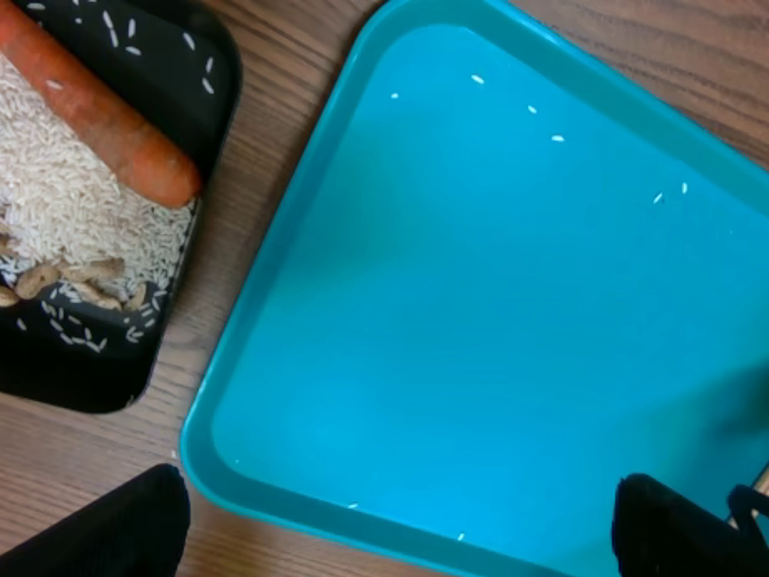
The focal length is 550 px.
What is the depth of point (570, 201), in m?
0.293
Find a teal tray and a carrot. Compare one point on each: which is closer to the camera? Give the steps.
Teal tray: pixel (555, 308), depth ≈ 31.5 cm
Carrot: pixel (151, 164), depth ≈ 22.7 cm
Compare the depths: 22.7 < 31.5
Closer: carrot
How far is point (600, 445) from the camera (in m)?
0.356
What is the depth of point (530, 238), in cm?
29.7
